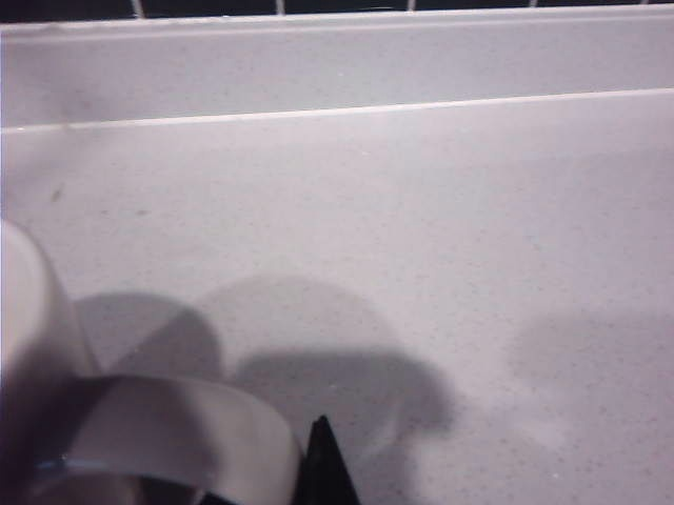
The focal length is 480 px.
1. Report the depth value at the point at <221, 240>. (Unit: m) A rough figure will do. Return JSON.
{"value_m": 0.23}
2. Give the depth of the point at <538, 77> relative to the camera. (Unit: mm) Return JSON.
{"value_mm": 319}
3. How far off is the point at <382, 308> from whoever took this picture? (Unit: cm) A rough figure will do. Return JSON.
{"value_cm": 20}
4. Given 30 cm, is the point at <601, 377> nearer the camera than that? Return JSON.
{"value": true}
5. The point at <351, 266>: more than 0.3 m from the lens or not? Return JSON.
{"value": false}
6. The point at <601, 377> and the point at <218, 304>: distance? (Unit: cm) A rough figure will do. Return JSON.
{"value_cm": 15}
